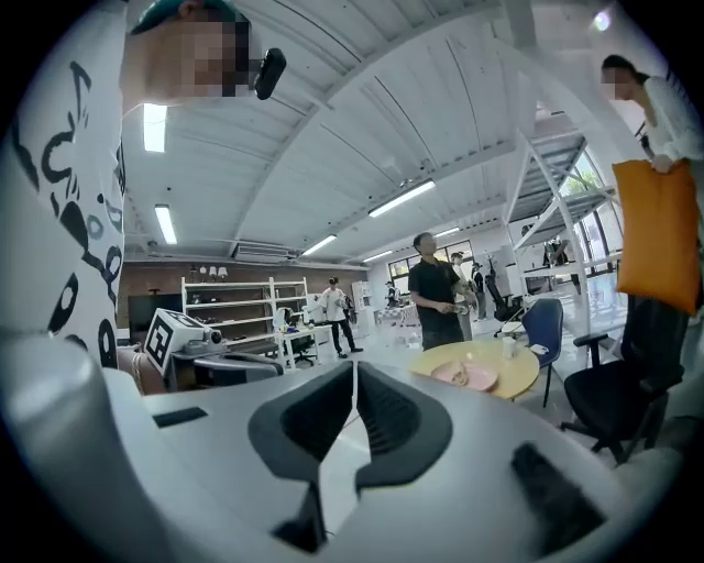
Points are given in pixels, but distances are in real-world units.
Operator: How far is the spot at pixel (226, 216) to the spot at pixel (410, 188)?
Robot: 324.0 centimeters
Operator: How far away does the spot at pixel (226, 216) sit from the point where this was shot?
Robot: 248.1 centimeters
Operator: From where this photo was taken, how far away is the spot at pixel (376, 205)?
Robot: 318.9 centimeters
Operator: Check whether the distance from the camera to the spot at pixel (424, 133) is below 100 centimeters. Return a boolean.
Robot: false
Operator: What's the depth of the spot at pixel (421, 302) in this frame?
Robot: 134.1 centimeters
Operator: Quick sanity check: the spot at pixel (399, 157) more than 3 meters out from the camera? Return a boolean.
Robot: false
